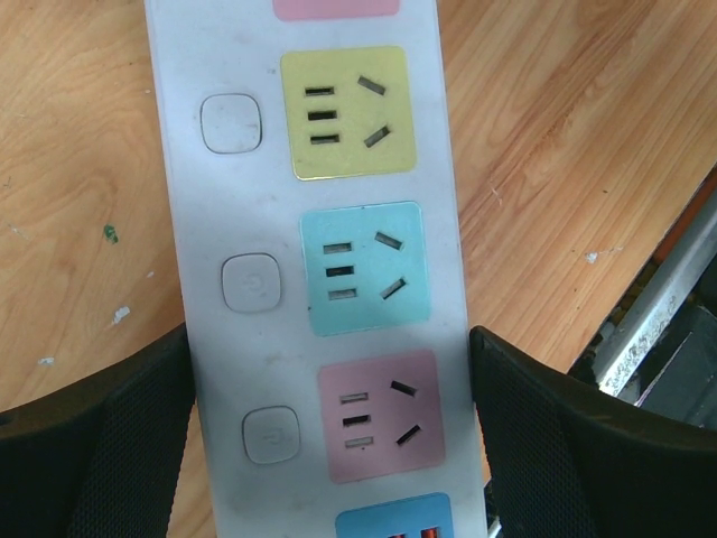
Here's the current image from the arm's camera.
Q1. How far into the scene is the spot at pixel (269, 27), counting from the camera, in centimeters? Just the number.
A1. 12.3

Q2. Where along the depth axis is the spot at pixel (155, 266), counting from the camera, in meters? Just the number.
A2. 0.149

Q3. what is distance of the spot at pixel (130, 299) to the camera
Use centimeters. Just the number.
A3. 14.8

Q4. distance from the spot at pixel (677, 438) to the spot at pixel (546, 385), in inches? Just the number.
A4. 1.3

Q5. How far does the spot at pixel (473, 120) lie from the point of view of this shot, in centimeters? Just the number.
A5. 16.8

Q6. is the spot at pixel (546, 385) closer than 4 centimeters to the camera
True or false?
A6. false

